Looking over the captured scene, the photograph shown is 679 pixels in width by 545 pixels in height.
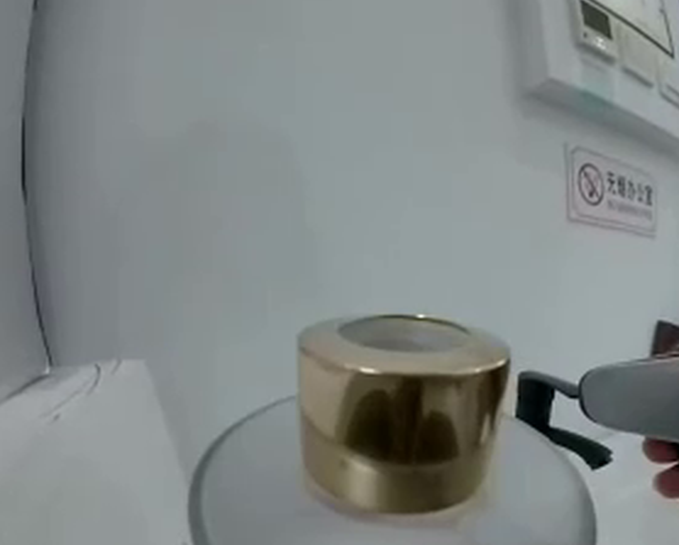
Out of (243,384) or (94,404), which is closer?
(94,404)

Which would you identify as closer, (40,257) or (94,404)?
(94,404)

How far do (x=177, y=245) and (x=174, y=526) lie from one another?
25.7 cm

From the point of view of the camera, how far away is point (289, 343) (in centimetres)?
37.3

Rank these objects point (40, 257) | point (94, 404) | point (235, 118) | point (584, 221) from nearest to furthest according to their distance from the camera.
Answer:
point (94, 404) → point (40, 257) → point (235, 118) → point (584, 221)

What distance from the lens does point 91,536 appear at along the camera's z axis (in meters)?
0.148

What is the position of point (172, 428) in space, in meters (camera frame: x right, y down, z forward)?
(-0.170, 0.146, 0.329)

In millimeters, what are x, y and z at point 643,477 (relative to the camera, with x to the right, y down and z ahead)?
(449, 272, 377)

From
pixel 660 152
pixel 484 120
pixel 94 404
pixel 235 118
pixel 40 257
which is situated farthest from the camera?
pixel 660 152

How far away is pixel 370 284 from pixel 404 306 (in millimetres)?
48

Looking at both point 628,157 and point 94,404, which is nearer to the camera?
point 94,404

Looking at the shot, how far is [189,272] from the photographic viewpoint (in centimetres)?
34.8

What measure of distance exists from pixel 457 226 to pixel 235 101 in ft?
0.895

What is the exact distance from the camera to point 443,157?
0.432 meters

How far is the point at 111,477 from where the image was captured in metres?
0.194

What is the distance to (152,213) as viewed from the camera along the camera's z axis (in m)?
0.341

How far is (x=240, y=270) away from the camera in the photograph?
363 mm

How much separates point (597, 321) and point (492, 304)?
0.220 meters

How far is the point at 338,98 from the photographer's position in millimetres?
398

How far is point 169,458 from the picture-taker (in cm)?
30.1

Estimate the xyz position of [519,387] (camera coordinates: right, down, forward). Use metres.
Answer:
(0.192, 0.115, 0.352)

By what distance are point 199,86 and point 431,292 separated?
323 millimetres

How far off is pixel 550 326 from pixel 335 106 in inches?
15.57
